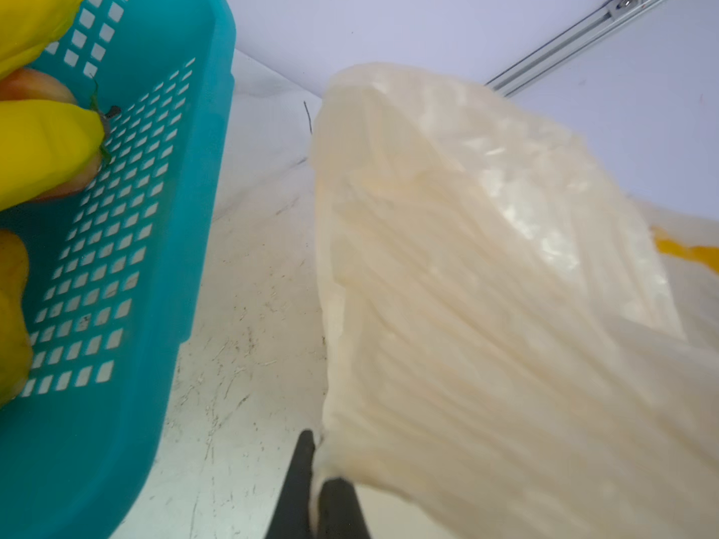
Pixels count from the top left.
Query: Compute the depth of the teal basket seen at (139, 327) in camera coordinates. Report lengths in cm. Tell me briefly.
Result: Around 10.4 cm.
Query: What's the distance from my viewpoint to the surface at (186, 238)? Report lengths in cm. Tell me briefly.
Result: I'd estimate 12.5 cm.
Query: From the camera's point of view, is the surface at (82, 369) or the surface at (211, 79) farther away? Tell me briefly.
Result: I think the surface at (211, 79).
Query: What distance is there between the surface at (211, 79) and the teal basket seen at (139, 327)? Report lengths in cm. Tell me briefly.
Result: Estimated: 12.3 cm.
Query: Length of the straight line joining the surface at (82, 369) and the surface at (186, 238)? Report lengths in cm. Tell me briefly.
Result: Best guess: 5.6 cm.
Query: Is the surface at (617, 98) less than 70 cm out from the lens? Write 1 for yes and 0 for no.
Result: 1
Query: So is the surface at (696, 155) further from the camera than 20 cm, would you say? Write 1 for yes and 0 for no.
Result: 1
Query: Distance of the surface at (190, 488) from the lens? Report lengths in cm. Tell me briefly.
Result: Roughly 19.5 cm.
